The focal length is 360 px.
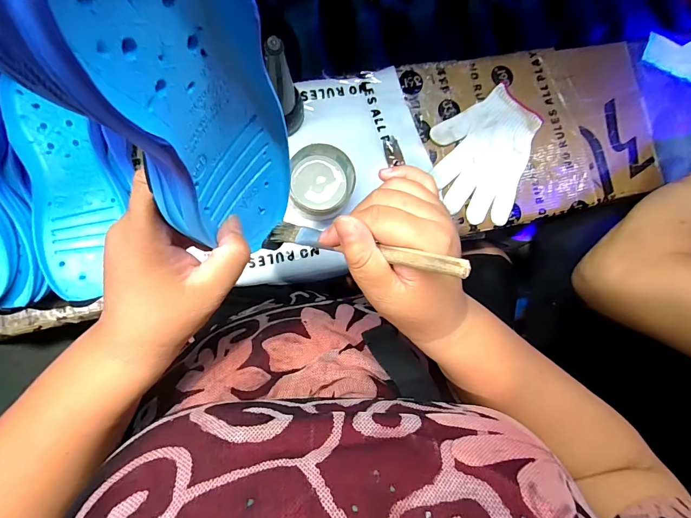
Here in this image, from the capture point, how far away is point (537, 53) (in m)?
0.53

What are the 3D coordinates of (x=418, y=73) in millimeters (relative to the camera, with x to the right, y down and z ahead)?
(103, -262, 503)

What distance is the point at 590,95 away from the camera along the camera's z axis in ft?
1.80

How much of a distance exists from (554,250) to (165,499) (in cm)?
68.5

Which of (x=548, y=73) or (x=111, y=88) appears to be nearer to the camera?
(x=111, y=88)

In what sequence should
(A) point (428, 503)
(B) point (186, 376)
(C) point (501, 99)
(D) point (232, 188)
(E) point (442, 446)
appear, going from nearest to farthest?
(A) point (428, 503) → (E) point (442, 446) → (D) point (232, 188) → (B) point (186, 376) → (C) point (501, 99)

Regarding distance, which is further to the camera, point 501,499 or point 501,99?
point 501,99

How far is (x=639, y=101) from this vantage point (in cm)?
56.3

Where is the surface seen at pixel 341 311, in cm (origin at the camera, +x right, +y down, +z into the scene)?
(-0.3, 5.1, 34.2)

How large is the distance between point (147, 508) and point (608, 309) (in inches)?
18.90

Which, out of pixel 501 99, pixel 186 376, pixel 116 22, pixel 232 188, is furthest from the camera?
pixel 501 99

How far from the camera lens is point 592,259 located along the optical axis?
427mm

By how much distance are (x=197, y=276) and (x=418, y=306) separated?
0.14 m

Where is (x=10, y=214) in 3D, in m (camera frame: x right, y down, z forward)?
(-0.339, -0.045, 0.359)

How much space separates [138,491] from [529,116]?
0.59 metres

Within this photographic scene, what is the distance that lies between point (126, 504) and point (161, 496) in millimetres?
16

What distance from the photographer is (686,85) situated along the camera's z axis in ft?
1.92

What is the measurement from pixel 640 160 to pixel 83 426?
74.9 centimetres

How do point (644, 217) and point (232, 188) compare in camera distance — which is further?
point (644, 217)

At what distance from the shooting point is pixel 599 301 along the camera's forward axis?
1.401ft

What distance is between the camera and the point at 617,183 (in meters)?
0.55

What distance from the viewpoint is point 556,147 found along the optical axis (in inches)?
20.54

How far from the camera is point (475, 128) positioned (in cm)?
50.4
